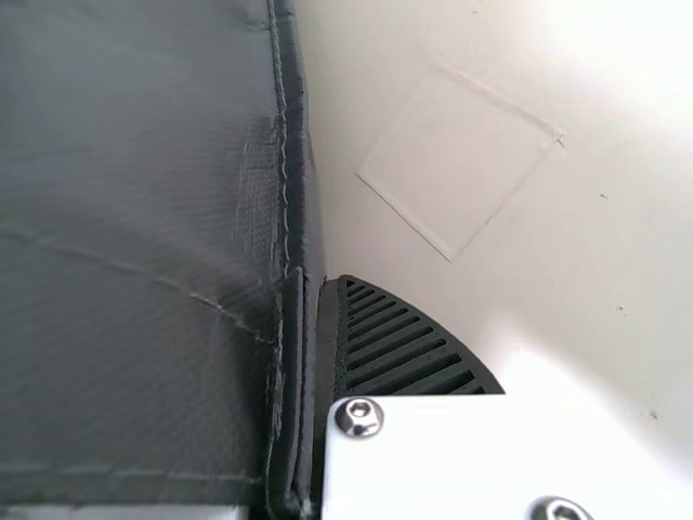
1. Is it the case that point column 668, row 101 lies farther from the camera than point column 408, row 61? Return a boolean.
False
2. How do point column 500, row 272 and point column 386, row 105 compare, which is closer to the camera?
Point column 500, row 272
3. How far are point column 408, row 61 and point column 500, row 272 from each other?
9.8 cm
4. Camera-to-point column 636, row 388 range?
11.0 cm
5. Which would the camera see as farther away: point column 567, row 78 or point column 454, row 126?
Point column 454, row 126
